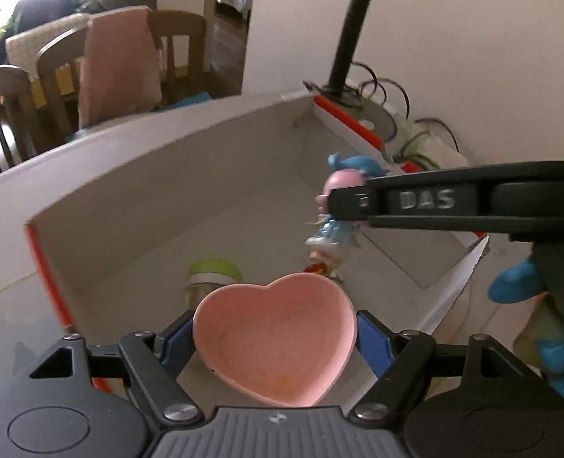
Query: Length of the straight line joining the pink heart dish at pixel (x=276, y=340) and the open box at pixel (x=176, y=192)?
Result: 172 mm.
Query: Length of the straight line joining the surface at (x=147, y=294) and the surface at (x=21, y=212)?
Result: 196 mm.
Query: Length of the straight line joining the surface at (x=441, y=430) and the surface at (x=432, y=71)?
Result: 592 mm.
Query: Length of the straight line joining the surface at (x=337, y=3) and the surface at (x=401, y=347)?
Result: 714 mm.
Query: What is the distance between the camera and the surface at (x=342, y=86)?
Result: 428 mm.
